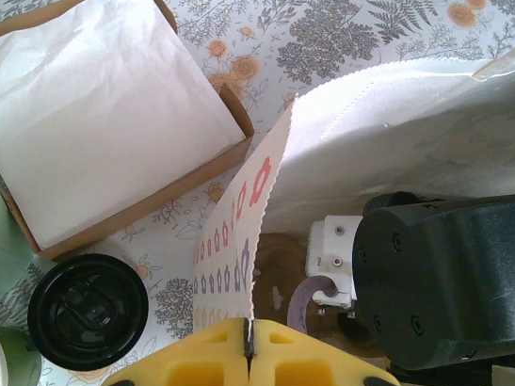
Q: on the wrist cam picture how far up or down is the white napkin located at [90, 106] from where the fingers aim
I need it in mm.
A: Up by 7 mm
Q: how far is the white napkin located at [90, 106] off the gripper centerline, left or right?
Options: left by 139 mm | right by 139 mm
A: left by 139 mm
Q: Robot self-check: advance 190 mm in gripper direction; still short of the white napkin located at [90, 106]?
Options: Yes | No
A: Yes
